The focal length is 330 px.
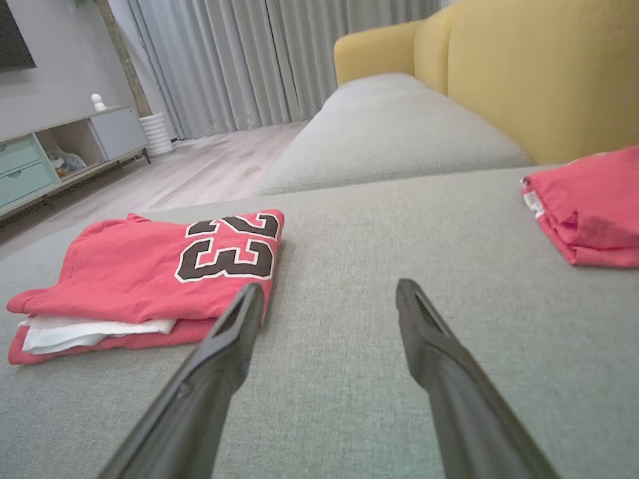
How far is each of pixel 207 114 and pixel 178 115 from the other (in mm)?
349

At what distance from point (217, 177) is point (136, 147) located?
46.99 inches

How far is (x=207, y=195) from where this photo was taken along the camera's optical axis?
73.11 inches

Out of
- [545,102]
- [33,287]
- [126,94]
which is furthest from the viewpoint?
[126,94]

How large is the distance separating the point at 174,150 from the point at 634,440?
383.8cm

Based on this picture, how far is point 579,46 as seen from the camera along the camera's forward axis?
0.496 metres

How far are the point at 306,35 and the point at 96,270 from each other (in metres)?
3.726

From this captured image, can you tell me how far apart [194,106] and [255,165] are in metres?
2.109

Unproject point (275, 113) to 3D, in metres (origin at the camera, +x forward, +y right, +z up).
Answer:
(3.789, -0.484, 1.400)

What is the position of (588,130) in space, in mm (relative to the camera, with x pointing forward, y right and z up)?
(515, 427, 174)

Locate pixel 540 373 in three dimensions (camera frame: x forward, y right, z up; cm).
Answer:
(16.6, 11.8, -7.2)

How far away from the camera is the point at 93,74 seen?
2894mm

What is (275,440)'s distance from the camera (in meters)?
0.165

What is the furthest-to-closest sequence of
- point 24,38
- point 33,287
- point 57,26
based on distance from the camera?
point 57,26 → point 24,38 → point 33,287

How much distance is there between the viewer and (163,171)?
2.665 m

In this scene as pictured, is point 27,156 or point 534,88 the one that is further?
point 27,156

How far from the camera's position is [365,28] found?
10.877 feet

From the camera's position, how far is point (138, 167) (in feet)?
9.877

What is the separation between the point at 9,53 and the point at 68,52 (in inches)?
22.76

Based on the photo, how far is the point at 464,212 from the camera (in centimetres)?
31.8

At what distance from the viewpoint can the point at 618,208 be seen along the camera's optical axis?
0.755 feet

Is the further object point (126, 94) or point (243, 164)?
point (126, 94)

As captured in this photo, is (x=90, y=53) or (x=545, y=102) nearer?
(x=545, y=102)
